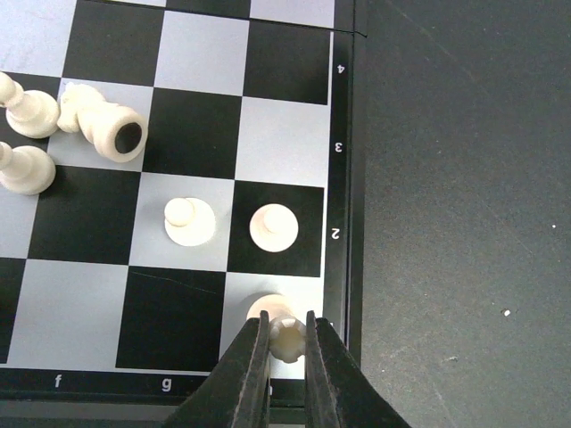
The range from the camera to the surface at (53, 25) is 12.4 cm.
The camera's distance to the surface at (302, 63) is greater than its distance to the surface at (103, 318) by 2.2 cm.
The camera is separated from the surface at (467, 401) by 13.1 cm.
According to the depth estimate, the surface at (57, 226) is 11.2 cm from the camera.
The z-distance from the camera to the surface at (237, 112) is 12.5 cm.
